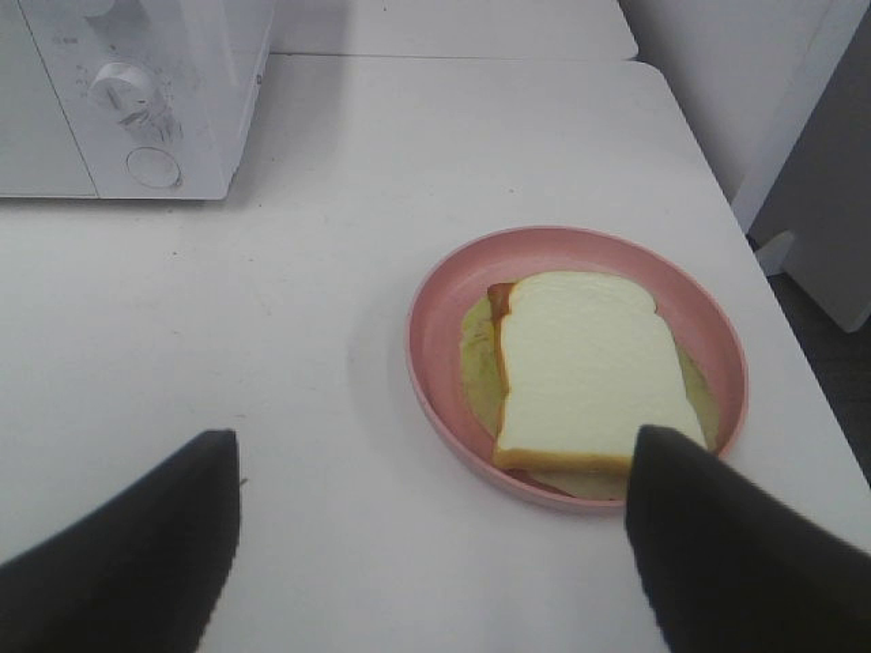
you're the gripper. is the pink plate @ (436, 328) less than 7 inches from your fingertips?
no
